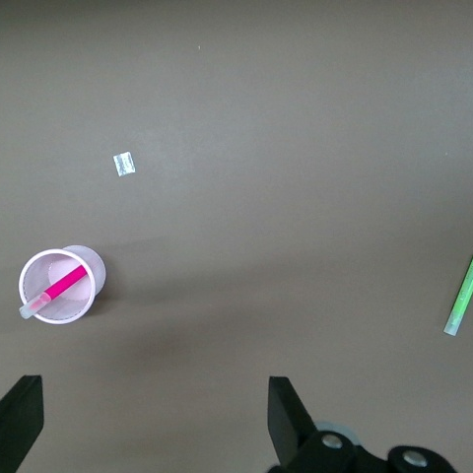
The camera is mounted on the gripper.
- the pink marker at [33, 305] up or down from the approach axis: Down
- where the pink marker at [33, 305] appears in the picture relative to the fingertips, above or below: Above
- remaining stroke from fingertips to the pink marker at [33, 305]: 28 cm
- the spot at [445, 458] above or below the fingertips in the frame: Below
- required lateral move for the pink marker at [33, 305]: Left
